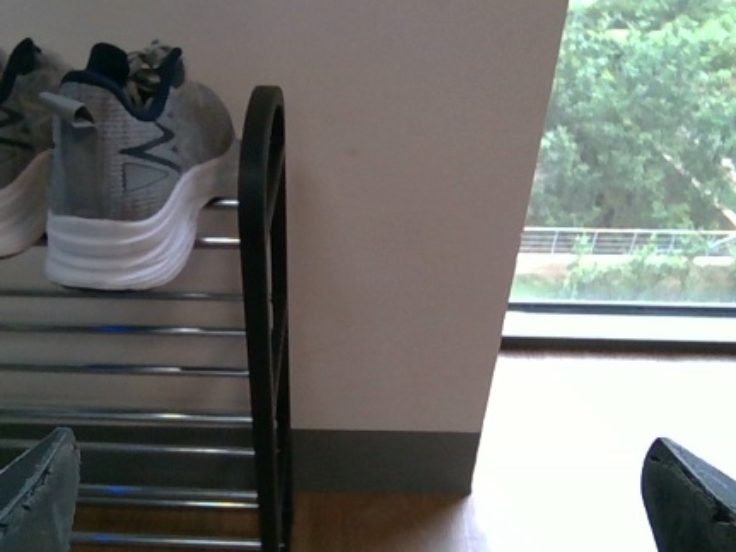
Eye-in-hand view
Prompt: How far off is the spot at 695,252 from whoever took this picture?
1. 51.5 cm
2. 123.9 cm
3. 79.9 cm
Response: 2

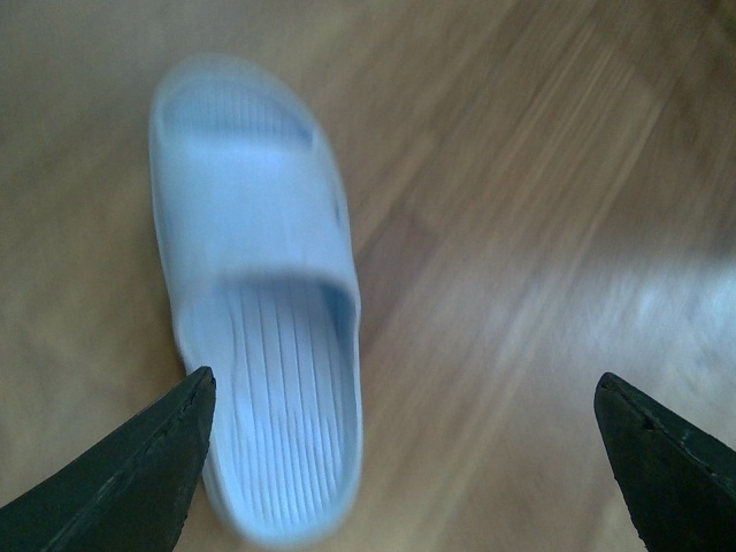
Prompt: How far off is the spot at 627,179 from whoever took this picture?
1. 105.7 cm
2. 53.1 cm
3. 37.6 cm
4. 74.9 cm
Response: 3

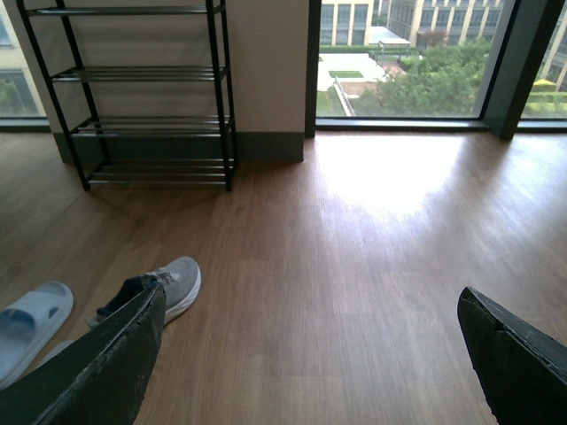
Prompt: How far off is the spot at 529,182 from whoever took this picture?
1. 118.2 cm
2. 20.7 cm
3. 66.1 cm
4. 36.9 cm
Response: 1

